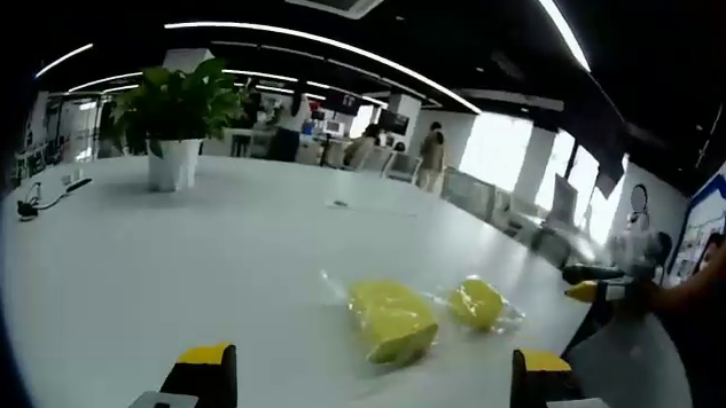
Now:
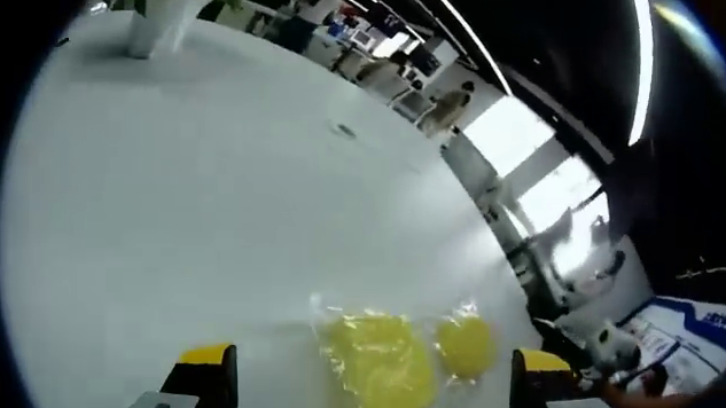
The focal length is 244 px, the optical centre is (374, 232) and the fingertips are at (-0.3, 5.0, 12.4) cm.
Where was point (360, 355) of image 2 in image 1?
[367, 300]
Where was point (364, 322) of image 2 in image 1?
[368, 285]
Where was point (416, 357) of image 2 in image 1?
[414, 298]
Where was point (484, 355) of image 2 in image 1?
[494, 308]
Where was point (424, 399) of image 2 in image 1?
[427, 321]
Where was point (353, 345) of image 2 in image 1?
[360, 297]
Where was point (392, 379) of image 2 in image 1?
[396, 312]
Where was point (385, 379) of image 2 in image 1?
[390, 313]
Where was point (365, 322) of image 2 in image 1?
[368, 285]
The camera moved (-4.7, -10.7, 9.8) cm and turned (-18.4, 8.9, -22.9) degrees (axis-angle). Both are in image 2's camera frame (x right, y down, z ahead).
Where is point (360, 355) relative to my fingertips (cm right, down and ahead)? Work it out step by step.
Match in image 1: (367, 300)
Lens distortion: small
With the camera's turn undone = (367, 300) rotated by (18.4, -8.9, 22.9) degrees = (320, 207)
Disparity in y = 207 - 355 = -148 px
Pixels from centre = 207 - 232 = -25 px
Depth = (focal length * move down - pixels from centre * move ahead) / disparity = (244 * (-10.7) - (-25) * 9.8) / (-148) = (-2610.8 - (-245)) / (-148) = -2365.8 / (-148) = 16.0 cm
Right of the camera ~ -1.0 cm
Down from the camera ~ 8.9 cm
From the fingertips = (right, down, depth) - fingertips = (-1.0, 8.9, 16.0) - (-0.3, 5.0, 12.4) = (-0.7, 3.9, 3.6) cm
Is that point where the fingertips would close? no
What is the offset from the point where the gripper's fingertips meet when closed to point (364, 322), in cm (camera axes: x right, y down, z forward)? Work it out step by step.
Match in image 1: (368, 285)
Lens distortion: small
With the camera's turn undone = (368, 285) rotated by (18.4, -8.9, 22.9) degrees = (326, 194)
Disparity in y = 194 - 322 = -128 px
Pixels from centre = 194 - 232 = -38 px
Depth = (focal length * move down - pixels from centre * move ahead) / disparity = (244 * (-10.7) - (-38) * 9.8) / (-128) = (-2610.8 - (-372.4)) / (-128) = -2238.4 / (-128) = 17.5 cm
Right of the camera ~ -0.8 cm
Down from the camera ~ 6.8 cm
From the fingertips = (right, down, depth) - fingertips = (-0.8, 6.8, 17.5) - (-0.3, 5.0, 12.4) = (-0.5, 1.8, 5.1) cm
Is that point where the fingertips would close? no
